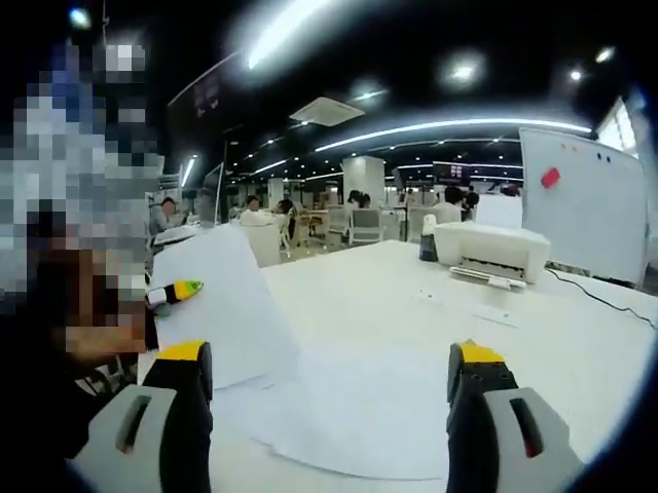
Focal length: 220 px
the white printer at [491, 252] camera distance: 55.4 cm
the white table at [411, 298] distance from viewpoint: 47.1 cm
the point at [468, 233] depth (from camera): 58.5 cm
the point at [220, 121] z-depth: 65.0 cm
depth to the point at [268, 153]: 476.2 cm
